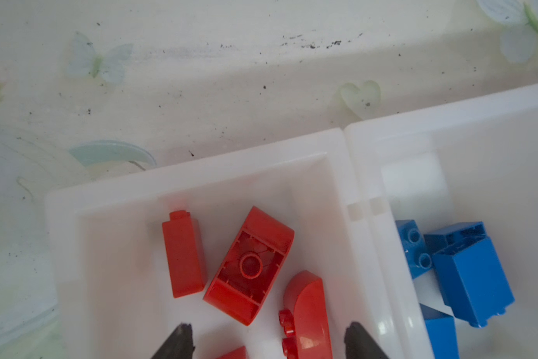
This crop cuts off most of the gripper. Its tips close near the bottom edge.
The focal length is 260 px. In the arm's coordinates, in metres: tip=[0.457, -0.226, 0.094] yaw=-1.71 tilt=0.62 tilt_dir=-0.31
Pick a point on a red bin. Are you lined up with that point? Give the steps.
Red bin: pixel (197, 169)
Going straight down, the gripper lands at: (260, 301)
Gap right in the picture ≈ -0.030 m
Gap up in the picture ≈ 0.060 m
Picture right, in the arm's axes = (cos(yaw), sin(yaw)) = (cos(-1.71), sin(-1.71)) = (-0.139, -0.990)
Picture up, in the arm's axes = (-sin(yaw), cos(yaw)) = (0.990, -0.139)
Move = gap right * picture right + gap up * picture up = -0.030 * (-0.139, -0.990) + 0.060 * (0.990, -0.139) = (0.064, 0.021) m
Goal = tip + move = (0.457, -0.226) + (0.064, 0.021) = (0.521, -0.205) m
Length of the move = sqrt(0.064^2 + 0.021^2) = 0.067 m
Lined up (within 0.02 m)? 0.067 >= 0.02, so no
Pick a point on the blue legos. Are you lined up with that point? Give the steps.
Blue legos: pixel (471, 274)
Going straight down, the gripper lands at: (260, 301)
Gap right in the picture ≈ 0.122 m
Gap up in the picture ≈ 0.013 m
Picture right, in the arm's axes = (cos(yaw), sin(yaw)) = (cos(-1.71), sin(-1.71)) = (-0.139, -0.990)
Picture up, in the arm's axes = (-sin(yaw), cos(yaw)) = (0.990, -0.139)
Move = gap right * picture right + gap up * picture up = 0.122 * (-0.139, -0.990) + 0.013 * (0.990, -0.139) = (-0.004, -0.123) m
Goal = tip + move = (0.457, -0.226) + (-0.004, -0.123) = (0.453, -0.349) m
Length of the move = sqrt((-0.004)^2 + (-0.123)^2) = 0.123 m
Lined up (within 0.02 m)? 0.123 >= 0.02, so no
